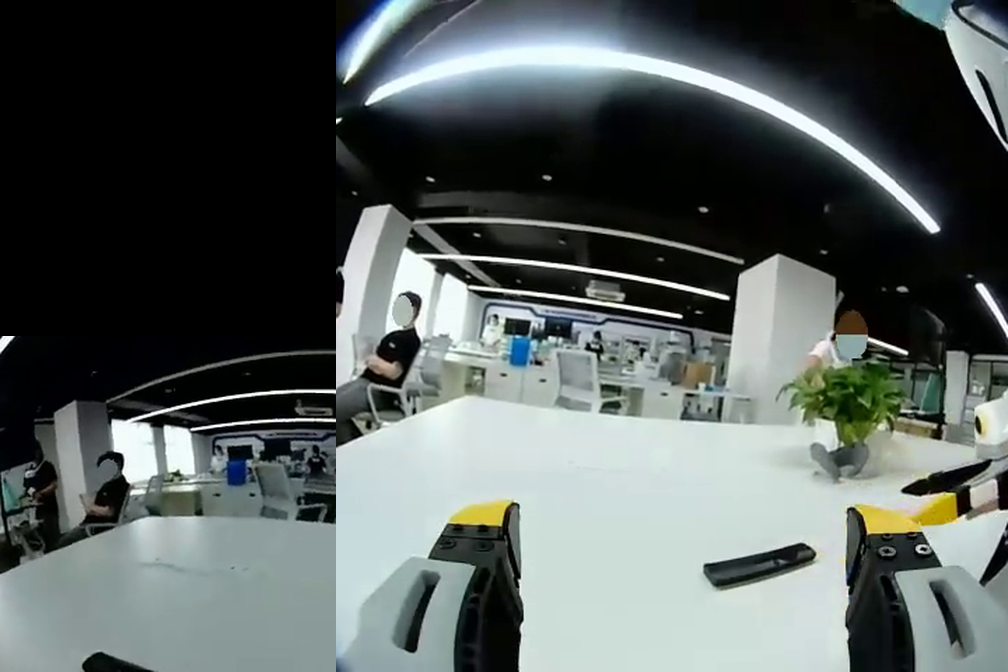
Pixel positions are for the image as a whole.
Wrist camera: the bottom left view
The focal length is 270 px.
What distance is the spot at pixel (317, 549) from the camera at?
A: 19 cm B: 61 cm C: 34 cm D: 110 cm

B: 61 cm

From where this photo was taken, how far away is the spot at pixel (47, 513)?
A: 243 cm B: 388 cm

A: 243 cm

Now determine: the spot at pixel (218, 364) or the spot at pixel (75, 496), which is farther from the camera?
A: the spot at pixel (75, 496) B: the spot at pixel (218, 364)

A: the spot at pixel (75, 496)

Say which is more distant from the camera: the spot at pixel (261, 516) or the spot at pixel (94, 412).
A: the spot at pixel (94, 412) B: the spot at pixel (261, 516)

A: the spot at pixel (94, 412)

